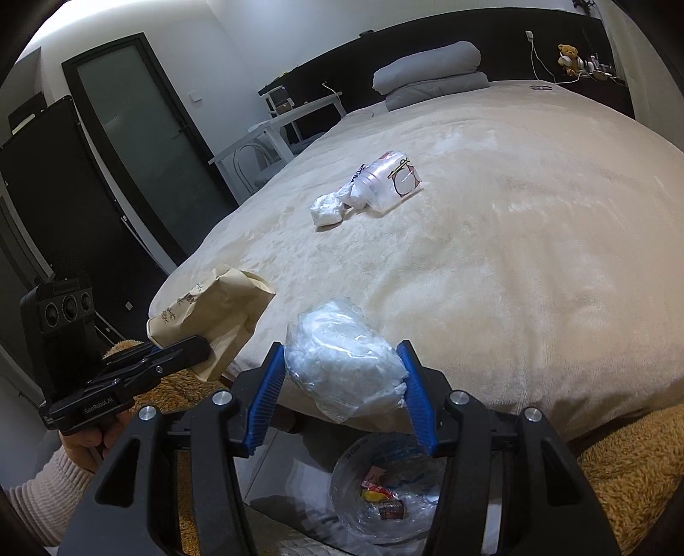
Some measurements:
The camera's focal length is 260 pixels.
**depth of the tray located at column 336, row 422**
Not in the image

